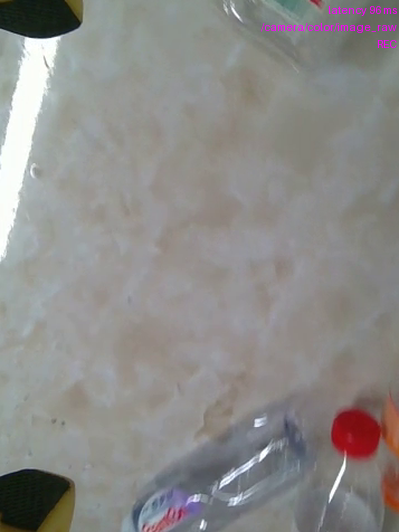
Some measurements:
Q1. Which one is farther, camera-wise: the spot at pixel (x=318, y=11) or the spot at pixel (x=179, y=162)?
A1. The spot at pixel (x=179, y=162).

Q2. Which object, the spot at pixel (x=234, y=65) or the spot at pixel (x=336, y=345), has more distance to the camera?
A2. The spot at pixel (x=336, y=345).

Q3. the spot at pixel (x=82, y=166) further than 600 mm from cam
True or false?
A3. False.

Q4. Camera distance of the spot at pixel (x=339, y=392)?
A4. 330 mm.

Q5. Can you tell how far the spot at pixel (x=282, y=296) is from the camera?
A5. 302 mm.

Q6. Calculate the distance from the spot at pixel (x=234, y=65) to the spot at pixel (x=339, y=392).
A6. 242 mm.

